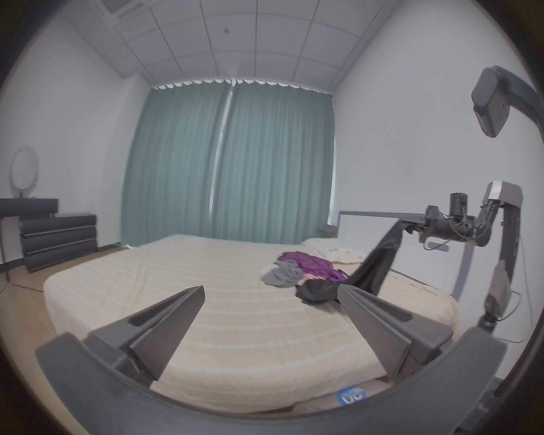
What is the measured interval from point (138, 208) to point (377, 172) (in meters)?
3.106

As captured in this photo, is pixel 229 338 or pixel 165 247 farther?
pixel 165 247

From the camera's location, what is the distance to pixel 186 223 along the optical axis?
73.27 inches

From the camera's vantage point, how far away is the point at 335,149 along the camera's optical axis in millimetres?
1982

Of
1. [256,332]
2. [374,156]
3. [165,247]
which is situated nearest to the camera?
[256,332]

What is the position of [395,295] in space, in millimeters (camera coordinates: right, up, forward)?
(652, -412, 570)

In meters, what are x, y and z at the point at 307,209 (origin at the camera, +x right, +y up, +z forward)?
(0.505, 0.104, 2.040)

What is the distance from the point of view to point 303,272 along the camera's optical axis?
2.739 feet

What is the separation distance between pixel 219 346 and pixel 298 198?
188.3cm

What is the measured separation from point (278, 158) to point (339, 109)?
4.212 ft

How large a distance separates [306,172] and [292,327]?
75.93 inches

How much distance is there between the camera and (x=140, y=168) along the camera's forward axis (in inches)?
68.54

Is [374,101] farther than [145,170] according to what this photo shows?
No

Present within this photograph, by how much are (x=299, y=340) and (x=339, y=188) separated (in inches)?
73.95

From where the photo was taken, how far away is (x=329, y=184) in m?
2.058

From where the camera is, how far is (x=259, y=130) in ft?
6.236

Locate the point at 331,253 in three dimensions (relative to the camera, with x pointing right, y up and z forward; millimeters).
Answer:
(483, -299, 1129)

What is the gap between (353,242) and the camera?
1.389 meters

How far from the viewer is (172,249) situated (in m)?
1.030

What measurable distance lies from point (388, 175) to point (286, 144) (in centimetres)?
139.3

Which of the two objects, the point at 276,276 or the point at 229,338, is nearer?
the point at 229,338

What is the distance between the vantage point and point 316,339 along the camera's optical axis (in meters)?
0.358

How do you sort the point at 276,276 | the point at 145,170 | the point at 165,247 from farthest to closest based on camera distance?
the point at 145,170
the point at 165,247
the point at 276,276
